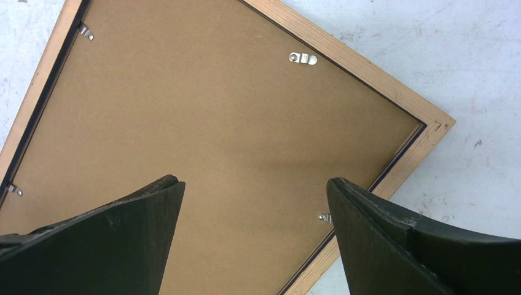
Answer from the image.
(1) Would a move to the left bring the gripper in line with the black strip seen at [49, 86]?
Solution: Yes
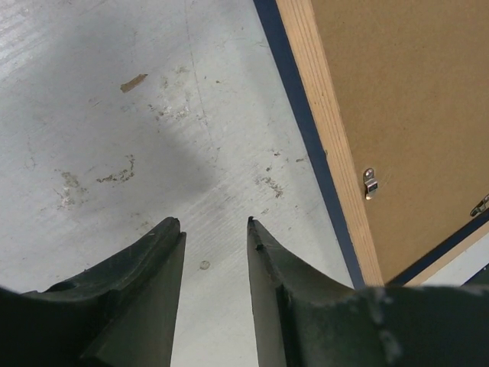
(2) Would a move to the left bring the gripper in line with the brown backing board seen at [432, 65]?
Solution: No
